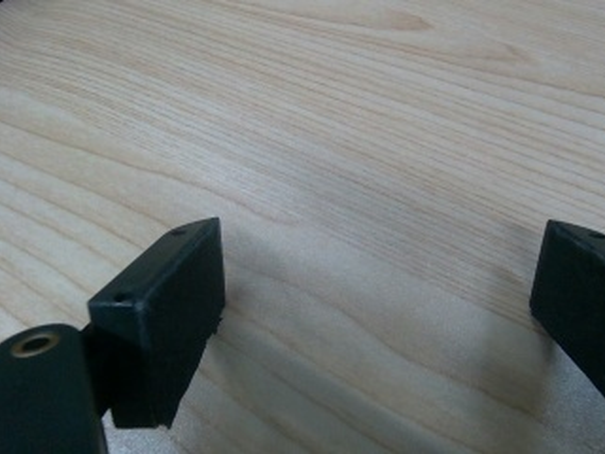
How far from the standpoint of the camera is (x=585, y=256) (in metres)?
0.07

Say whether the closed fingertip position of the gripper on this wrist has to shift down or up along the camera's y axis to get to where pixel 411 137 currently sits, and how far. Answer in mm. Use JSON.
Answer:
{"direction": "up", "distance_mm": 34}

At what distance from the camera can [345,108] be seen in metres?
0.13

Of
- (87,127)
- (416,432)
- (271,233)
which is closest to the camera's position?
(416,432)

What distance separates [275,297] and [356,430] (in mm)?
36

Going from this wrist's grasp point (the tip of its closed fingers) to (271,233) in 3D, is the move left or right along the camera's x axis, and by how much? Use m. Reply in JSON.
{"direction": "left", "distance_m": 0.027}

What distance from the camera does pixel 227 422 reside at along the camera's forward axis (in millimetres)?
92

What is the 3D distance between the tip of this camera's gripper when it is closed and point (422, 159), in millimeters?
33

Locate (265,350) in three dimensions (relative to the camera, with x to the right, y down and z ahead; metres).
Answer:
(-0.009, 0.029, 0.099)

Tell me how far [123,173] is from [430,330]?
0.10 metres

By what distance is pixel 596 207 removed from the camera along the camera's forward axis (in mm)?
108

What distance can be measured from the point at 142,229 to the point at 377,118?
0.252 feet

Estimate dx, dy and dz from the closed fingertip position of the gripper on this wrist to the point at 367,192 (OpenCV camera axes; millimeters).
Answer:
(0, -16, 5)

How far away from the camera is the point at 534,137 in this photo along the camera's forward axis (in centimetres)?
12.1

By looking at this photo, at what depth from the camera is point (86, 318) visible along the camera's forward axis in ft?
0.35

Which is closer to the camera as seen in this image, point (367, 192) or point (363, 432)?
point (363, 432)

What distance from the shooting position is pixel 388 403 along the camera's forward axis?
0.298 feet

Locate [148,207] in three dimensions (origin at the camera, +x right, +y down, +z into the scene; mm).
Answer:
(-43, -6, 120)

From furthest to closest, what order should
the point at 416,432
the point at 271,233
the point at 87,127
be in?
the point at 87,127 → the point at 271,233 → the point at 416,432

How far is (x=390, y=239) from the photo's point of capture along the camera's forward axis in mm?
109

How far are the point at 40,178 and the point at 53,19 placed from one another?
0.07 metres

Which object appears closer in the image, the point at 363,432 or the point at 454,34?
the point at 363,432

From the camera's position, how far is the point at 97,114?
138 millimetres

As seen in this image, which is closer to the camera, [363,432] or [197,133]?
[363,432]

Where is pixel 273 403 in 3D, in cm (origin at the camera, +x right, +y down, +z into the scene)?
(-0.6, 4.0, 9.3)

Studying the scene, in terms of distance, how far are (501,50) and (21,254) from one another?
163 mm
